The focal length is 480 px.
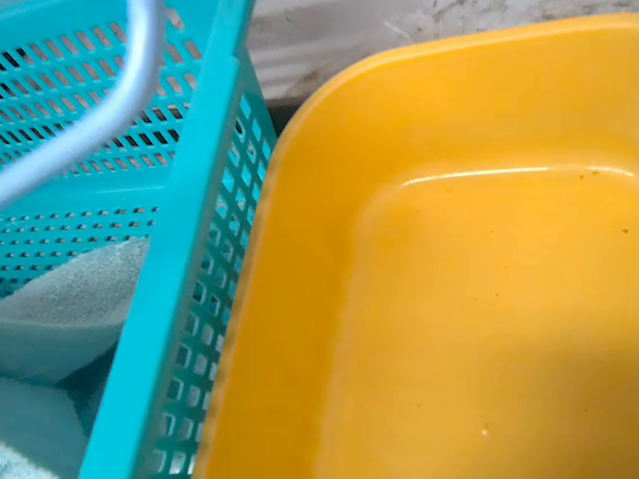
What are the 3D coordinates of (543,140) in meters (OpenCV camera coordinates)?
(0.093, -0.037, 0.193)

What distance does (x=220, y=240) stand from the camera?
17.6cm

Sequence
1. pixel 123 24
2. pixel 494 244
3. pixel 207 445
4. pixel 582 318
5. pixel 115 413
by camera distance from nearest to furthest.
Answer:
pixel 115 413, pixel 207 445, pixel 582 318, pixel 494 244, pixel 123 24

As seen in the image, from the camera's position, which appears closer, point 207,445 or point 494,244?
point 207,445

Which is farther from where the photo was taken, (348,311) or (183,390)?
(348,311)

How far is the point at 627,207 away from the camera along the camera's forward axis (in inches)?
7.07

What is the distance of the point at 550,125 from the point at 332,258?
0.103m

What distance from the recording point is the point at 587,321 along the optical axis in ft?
0.559

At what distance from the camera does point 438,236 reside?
21.1 centimetres

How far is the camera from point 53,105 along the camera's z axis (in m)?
0.292

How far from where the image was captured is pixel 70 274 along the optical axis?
10.42 inches

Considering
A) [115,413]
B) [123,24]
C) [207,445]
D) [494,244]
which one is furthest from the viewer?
[123,24]

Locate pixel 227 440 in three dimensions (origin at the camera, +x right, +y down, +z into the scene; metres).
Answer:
(-0.029, 0.061, 0.154)

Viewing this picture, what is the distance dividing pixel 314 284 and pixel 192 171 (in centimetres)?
7.5

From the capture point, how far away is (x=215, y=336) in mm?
170

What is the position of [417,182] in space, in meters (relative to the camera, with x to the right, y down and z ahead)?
(0.047, -0.024, 0.226)

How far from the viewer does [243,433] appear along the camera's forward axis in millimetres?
161

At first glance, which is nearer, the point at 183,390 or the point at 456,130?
the point at 183,390

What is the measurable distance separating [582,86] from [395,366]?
12.2 centimetres

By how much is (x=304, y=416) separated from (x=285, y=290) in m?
0.050

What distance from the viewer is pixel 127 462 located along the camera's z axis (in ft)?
0.383

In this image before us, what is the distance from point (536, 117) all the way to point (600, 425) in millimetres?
111

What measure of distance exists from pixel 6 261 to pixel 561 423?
0.360m
